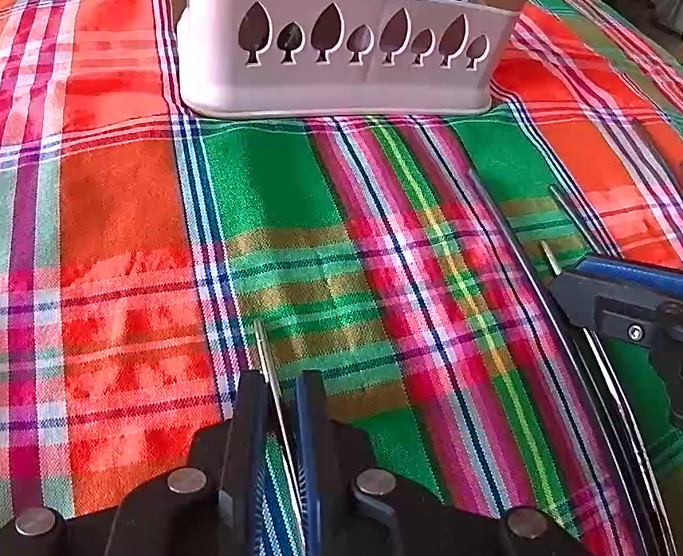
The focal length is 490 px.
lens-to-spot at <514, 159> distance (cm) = 20.4
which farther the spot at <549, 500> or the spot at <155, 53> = spot at <155, 53>
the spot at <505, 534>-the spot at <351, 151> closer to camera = spot at <505, 534>
